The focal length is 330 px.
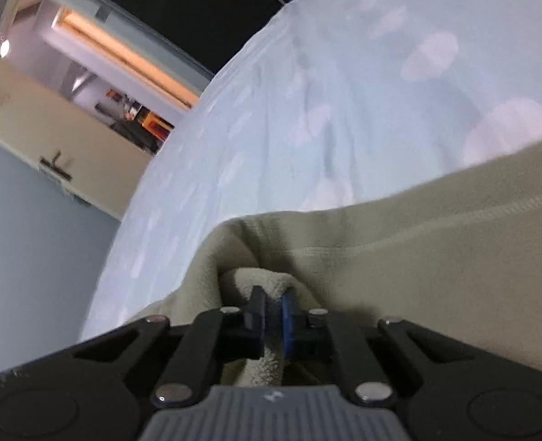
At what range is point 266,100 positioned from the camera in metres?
0.63

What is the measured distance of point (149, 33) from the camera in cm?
207.2

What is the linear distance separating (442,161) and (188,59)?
95.91 inches

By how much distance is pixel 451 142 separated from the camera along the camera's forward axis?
22.9cm

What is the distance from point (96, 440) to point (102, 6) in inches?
105.40

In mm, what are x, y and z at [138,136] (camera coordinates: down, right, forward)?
(-1032, -1655, 3936)

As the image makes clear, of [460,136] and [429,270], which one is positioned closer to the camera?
[429,270]

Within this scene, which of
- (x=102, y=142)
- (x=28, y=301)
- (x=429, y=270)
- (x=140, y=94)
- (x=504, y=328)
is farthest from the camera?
(x=140, y=94)

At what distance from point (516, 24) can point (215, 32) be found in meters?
2.31

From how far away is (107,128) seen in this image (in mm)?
2689

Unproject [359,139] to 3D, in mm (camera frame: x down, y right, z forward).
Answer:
(-79, 88, 324)

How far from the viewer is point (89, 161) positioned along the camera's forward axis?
2.31 m

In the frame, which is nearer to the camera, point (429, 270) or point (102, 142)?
point (429, 270)

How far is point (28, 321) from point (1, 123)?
4.584 feet

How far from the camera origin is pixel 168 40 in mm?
2148

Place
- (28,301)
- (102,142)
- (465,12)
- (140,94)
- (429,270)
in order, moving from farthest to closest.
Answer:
(140,94), (102,142), (28,301), (465,12), (429,270)

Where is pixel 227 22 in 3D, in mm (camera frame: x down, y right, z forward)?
(-1362, -304, 2065)

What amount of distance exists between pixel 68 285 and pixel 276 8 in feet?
7.34

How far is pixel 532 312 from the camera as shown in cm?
11.5

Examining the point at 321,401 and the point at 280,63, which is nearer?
the point at 321,401

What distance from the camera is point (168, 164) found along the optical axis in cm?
109.4

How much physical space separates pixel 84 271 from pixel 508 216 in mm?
2263

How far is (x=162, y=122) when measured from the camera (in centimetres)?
409.7
